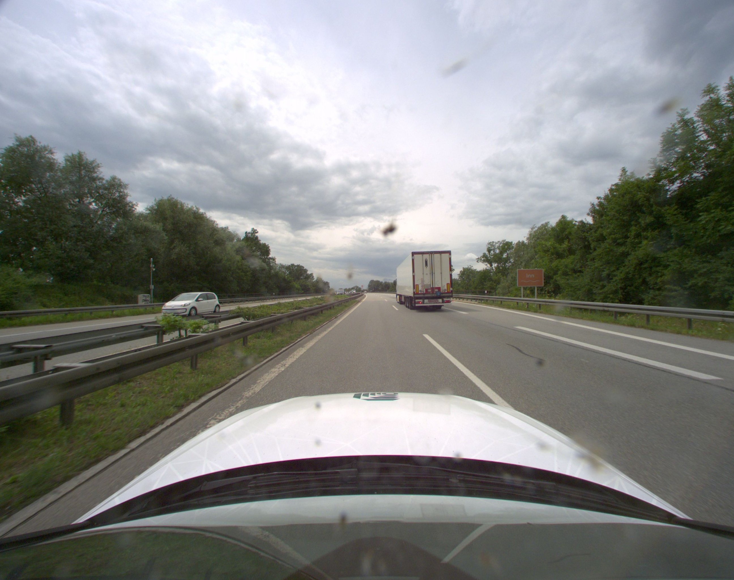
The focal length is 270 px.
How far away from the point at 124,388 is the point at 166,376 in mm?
631

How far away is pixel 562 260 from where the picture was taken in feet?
69.1

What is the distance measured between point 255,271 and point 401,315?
146 feet

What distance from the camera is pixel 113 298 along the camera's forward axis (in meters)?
25.1

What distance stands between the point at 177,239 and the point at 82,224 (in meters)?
10.7

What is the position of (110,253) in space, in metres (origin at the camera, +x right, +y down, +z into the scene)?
(-26.31, -3.52, 27.64)

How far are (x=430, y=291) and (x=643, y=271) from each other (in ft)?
34.1

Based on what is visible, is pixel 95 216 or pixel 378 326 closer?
pixel 378 326

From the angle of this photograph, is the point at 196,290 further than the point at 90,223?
Yes

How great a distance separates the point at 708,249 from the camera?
11.7 m

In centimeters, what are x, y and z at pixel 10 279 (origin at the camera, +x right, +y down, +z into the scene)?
(-2285, -54, 1736)

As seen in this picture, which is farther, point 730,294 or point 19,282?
point 19,282

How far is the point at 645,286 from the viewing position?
14.0 m

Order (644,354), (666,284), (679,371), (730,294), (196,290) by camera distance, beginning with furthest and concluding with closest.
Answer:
(196,290) → (666,284) → (730,294) → (644,354) → (679,371)

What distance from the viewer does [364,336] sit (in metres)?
9.65

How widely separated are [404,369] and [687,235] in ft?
49.8

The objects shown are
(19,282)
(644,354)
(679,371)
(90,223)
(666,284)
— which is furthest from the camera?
(90,223)

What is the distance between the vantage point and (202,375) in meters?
4.77

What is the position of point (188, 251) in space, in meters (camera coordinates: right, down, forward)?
(-24.71, -4.85, 36.96)

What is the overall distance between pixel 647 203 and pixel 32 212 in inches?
1638

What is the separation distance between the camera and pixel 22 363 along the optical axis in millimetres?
3499

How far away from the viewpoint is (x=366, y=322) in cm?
1413

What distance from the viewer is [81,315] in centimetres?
1841
